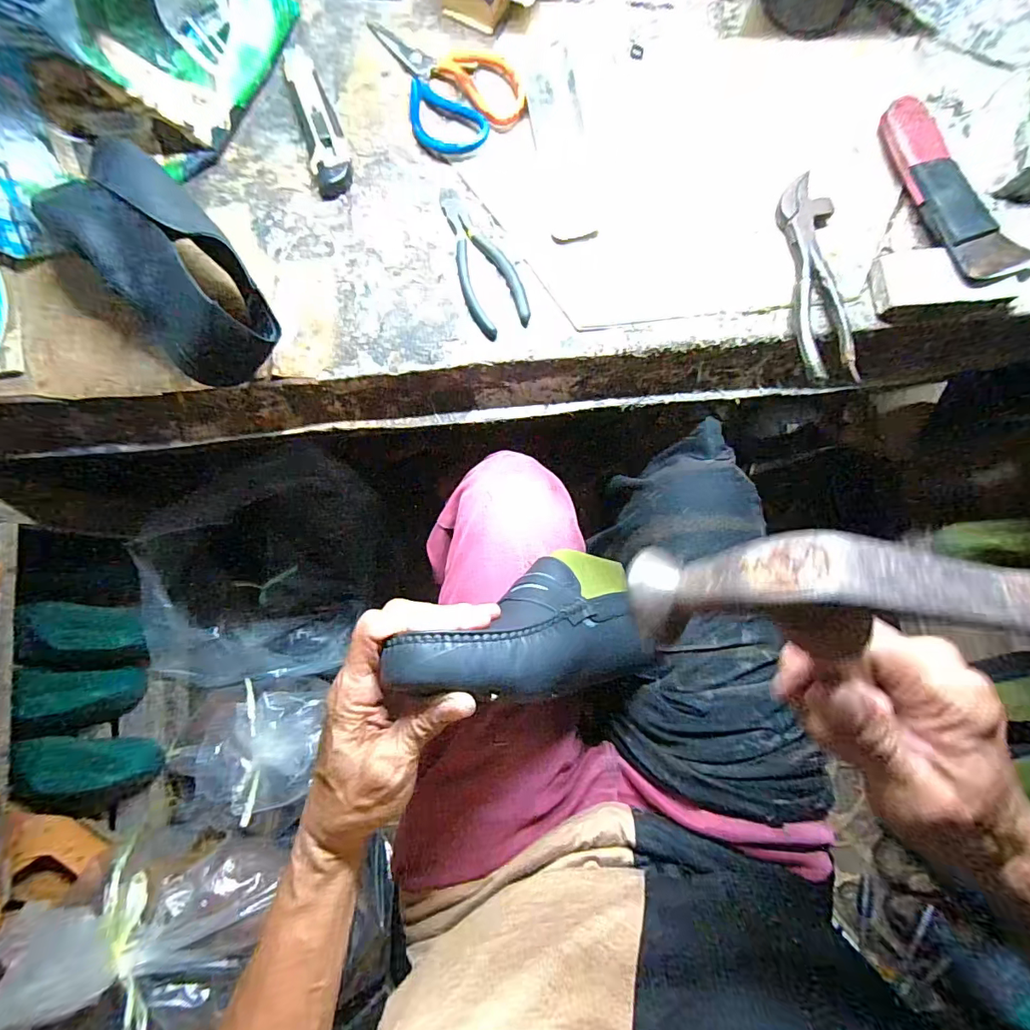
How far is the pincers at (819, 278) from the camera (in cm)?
41.4
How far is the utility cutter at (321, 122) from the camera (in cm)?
46.3
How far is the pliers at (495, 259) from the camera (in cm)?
43.9
